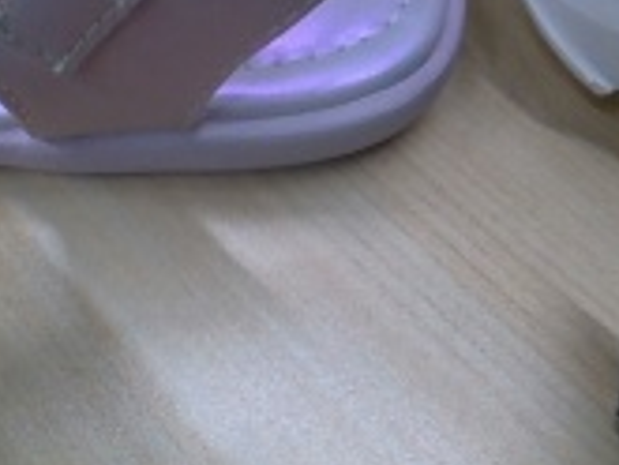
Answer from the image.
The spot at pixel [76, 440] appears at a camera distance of 9.5 centimetres.
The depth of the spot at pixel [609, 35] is 11.7 centimetres.
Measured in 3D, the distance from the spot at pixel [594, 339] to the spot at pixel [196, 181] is 5.6 centimetres.
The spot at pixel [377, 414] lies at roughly 10.0 centimetres from the camera.
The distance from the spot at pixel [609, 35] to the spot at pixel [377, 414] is 6.2 centimetres.
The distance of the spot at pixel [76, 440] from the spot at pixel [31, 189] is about 3.6 centimetres.
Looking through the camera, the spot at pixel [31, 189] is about 11.1 centimetres away.
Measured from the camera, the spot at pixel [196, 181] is 11.4 centimetres away.
